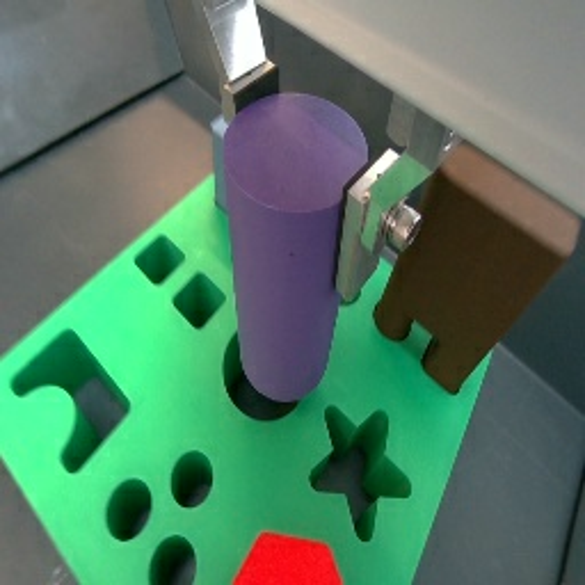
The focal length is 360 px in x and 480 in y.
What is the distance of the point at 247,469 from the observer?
0.192 meters

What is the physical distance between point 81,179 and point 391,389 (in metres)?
0.318

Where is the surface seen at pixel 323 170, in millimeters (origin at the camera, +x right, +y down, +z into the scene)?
(13, -32, 126)

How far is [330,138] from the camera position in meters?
0.134

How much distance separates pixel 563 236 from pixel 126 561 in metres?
0.223

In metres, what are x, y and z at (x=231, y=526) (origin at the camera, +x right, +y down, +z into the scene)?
(-0.027, 0.089, 0.178)

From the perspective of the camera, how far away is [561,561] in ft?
0.769

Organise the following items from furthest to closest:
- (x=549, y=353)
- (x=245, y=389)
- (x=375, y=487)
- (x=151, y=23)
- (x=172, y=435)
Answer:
(x=151, y=23) → (x=549, y=353) → (x=245, y=389) → (x=375, y=487) → (x=172, y=435)

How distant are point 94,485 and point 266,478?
87mm

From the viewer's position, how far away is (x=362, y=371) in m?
0.226

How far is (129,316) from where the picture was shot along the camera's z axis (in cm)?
22.6

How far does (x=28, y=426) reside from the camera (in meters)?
0.190

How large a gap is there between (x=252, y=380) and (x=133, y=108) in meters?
0.319

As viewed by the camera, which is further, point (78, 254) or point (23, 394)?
point (78, 254)

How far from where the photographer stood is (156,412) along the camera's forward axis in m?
0.200

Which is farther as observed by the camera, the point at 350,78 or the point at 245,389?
the point at 350,78

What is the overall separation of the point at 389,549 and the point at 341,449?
5.9 centimetres

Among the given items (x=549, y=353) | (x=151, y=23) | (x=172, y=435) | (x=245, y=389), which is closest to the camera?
(x=172, y=435)

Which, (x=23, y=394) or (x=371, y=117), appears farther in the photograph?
(x=371, y=117)

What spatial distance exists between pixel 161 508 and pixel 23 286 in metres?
0.201

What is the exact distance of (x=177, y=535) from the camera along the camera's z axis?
17.6cm

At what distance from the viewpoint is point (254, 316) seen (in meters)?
0.161

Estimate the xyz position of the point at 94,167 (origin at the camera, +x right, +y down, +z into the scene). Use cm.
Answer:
(-19.0, -9.3, 35.2)
